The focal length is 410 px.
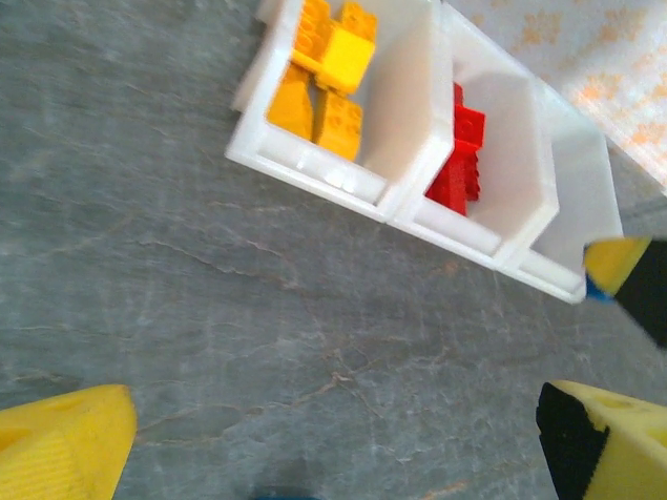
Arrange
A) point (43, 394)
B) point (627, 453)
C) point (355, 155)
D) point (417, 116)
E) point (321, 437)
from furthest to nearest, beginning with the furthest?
point (355, 155)
point (417, 116)
point (321, 437)
point (43, 394)
point (627, 453)

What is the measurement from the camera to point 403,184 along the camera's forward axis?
0.278 meters

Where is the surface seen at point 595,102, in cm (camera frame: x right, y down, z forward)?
(39.6, -22.4, 62.6)

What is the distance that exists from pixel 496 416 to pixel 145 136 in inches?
13.20

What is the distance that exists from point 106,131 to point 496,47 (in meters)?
0.314

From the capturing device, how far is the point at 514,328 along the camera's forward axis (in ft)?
1.268

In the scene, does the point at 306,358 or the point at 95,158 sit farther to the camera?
the point at 306,358

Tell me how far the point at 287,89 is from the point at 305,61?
27mm

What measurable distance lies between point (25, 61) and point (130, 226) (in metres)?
0.104

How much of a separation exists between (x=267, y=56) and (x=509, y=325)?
0.310 meters

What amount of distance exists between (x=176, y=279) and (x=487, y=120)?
324 mm

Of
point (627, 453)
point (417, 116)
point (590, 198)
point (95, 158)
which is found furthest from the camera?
point (590, 198)

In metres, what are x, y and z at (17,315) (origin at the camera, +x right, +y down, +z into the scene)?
(-0.145, 0.030, 0.186)

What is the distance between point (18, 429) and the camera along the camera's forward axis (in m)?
0.071

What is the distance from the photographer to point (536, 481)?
344mm

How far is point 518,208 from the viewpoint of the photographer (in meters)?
0.338

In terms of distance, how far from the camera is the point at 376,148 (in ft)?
1.044

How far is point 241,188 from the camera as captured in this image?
0.884 ft

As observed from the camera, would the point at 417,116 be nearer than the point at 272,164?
No

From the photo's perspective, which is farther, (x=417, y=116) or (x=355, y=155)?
(x=355, y=155)

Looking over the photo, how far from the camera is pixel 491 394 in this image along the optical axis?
0.344m

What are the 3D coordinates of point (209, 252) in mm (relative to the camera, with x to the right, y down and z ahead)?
(-74, 2, 245)

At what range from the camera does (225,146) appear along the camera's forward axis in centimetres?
27.2
